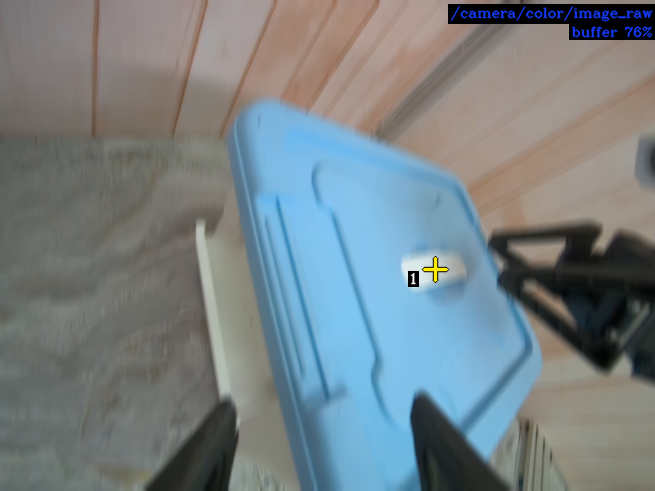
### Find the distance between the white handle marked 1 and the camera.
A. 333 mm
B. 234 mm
B

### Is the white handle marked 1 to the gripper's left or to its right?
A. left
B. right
B

